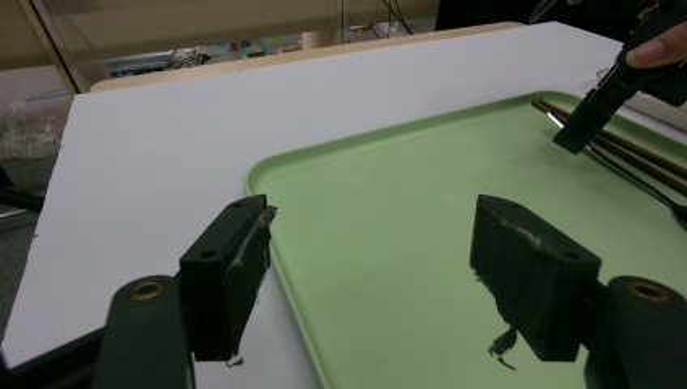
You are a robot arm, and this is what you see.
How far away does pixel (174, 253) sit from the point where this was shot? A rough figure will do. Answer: approximately 24 centimeters
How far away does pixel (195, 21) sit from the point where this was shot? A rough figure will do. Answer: approximately 149 centimeters
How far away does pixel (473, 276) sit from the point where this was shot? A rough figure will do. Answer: approximately 23 centimeters
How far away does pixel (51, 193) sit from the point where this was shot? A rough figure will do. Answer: approximately 29 centimeters
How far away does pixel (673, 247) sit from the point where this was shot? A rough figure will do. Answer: approximately 25 centimeters
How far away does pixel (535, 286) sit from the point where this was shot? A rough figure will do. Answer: approximately 8 centimeters
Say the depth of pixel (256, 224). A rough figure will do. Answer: approximately 9 centimeters
